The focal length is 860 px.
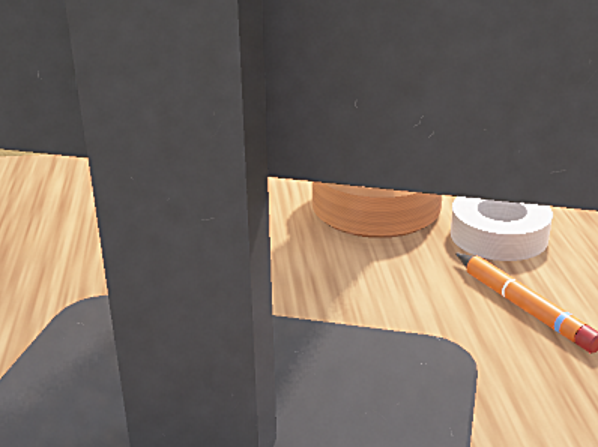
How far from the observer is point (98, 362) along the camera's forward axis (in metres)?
0.419

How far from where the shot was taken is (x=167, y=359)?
0.329m

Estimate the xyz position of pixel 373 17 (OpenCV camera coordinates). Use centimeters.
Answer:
(2.4, -6.6, 27.4)

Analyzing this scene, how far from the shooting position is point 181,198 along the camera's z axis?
0.293 meters

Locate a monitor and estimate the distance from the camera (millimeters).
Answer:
(349, 51), 282 millimeters

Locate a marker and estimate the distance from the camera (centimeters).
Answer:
(534, 303), 45.6 centimeters

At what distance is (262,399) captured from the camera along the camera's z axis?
33.7cm

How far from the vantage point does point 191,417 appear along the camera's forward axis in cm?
34.1

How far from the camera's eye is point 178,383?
13.15 inches

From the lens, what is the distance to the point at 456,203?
0.540 m

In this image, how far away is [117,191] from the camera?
29.8cm

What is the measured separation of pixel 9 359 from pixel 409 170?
24.7cm

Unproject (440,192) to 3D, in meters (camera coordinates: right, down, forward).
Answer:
(0.050, -0.011, 0.297)
